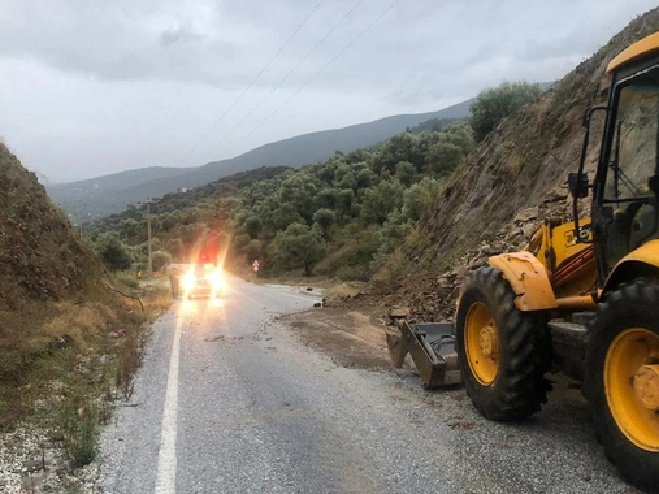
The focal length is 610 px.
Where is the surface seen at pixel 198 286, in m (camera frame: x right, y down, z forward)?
(-6.07, 1.84, 28.58)

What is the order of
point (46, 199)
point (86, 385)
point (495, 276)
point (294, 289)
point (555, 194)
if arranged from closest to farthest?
point (495, 276), point (86, 385), point (555, 194), point (46, 199), point (294, 289)

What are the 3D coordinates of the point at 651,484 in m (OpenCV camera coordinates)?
(1.98, 1.46, 3.68)

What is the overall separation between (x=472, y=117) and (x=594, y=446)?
28.1 metres

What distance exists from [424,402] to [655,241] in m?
3.18

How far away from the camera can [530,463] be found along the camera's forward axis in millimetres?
4607

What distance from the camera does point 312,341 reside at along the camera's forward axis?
11.5 metres

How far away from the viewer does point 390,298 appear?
16743 millimetres

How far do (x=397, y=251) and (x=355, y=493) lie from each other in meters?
23.6

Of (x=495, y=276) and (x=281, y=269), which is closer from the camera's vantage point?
(x=495, y=276)

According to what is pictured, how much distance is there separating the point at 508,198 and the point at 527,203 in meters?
1.62

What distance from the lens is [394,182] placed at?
199ft

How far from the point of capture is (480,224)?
767 inches

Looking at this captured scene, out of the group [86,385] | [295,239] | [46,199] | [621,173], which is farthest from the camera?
[295,239]

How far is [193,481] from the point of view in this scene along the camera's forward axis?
15.6 ft

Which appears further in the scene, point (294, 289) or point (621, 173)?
point (294, 289)

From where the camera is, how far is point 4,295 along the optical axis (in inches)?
459

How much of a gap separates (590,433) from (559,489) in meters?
1.26

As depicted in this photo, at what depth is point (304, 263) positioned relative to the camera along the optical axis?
58.5 metres

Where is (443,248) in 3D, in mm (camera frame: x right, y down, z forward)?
(3958, 67, 20969)

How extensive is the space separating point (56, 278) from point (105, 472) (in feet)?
39.5

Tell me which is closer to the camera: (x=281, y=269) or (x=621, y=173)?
(x=621, y=173)

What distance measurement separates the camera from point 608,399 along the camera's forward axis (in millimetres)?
4130
